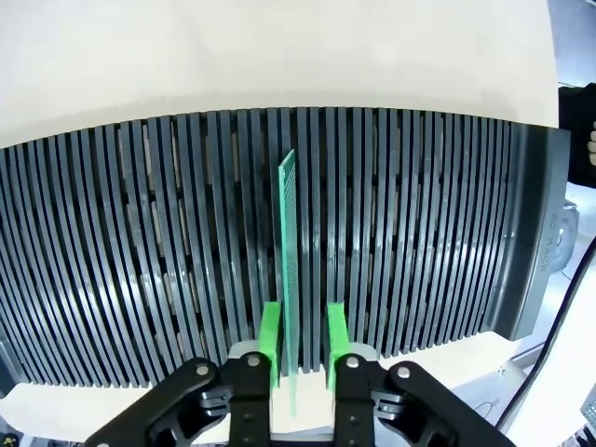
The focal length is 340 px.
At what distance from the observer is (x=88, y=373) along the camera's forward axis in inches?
7.73

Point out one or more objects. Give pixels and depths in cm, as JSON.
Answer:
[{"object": "black ribbed rack", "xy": [140, 233], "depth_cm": 17.2}]

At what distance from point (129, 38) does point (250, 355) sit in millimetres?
183

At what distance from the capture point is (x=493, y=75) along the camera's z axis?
0.679 ft

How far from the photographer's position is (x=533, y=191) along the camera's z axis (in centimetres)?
20.3

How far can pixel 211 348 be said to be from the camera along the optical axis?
20.5cm

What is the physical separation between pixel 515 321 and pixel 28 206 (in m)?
0.364

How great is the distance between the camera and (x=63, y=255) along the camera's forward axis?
16.8cm

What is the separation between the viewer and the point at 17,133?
15.4 cm

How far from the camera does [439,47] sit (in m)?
0.193

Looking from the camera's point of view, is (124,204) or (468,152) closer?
(124,204)

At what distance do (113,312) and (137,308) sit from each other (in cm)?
1.9

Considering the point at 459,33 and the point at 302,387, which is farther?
the point at 302,387

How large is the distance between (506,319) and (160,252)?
271 mm

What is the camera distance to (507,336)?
0.237 metres

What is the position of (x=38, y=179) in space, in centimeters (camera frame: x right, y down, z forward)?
(-15.0, -3.0, 15.0)

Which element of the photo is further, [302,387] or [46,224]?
[302,387]

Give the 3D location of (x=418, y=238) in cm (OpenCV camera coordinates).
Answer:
(8.0, 0.5, 21.1)
